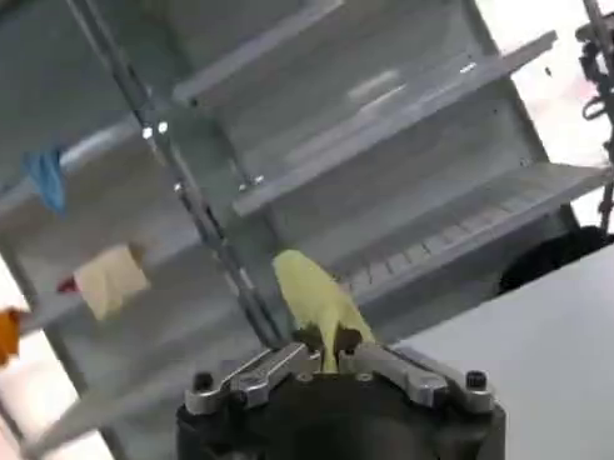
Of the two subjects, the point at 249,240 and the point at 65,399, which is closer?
the point at 249,240

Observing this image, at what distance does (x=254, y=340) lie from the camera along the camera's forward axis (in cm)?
117.1

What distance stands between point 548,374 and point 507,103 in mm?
1160

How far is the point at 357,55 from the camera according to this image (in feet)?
4.560

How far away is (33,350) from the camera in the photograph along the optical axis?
158.1cm

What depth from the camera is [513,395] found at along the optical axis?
1.417 feet

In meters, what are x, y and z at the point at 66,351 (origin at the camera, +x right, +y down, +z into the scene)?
(-0.953, 0.484, 1.605)

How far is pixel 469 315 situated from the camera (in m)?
0.615

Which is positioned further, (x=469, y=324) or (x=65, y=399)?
(x=65, y=399)

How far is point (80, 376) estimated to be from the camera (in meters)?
1.616

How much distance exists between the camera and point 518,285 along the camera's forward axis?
4.371 ft

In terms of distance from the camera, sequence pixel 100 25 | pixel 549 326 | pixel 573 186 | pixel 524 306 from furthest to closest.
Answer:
pixel 573 186 → pixel 100 25 → pixel 524 306 → pixel 549 326

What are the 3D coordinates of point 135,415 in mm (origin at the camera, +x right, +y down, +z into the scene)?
(-684, 740, 1616)

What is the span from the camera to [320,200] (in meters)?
1.446

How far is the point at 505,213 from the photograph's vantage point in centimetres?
110.1

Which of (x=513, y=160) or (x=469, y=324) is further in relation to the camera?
(x=513, y=160)

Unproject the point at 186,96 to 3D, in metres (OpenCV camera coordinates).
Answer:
(-0.321, -0.355, 1.099)

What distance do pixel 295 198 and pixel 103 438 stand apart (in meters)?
1.259

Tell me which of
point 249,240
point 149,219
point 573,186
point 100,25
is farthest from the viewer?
point 149,219

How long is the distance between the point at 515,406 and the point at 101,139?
3.515 feet

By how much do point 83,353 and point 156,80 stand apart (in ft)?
3.714

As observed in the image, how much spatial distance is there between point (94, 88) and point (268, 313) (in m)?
0.995

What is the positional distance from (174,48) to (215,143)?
1.263 ft
